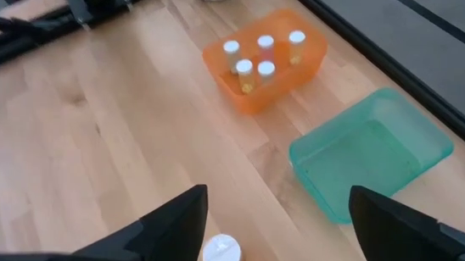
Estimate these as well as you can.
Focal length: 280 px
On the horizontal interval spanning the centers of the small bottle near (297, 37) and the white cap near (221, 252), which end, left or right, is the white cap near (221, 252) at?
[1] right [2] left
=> 2
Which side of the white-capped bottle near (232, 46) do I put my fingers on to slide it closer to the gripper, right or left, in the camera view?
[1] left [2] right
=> 1
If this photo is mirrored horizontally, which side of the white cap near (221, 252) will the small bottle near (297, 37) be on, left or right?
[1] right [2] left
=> 2
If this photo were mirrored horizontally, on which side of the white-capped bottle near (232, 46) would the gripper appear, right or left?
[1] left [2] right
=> 1
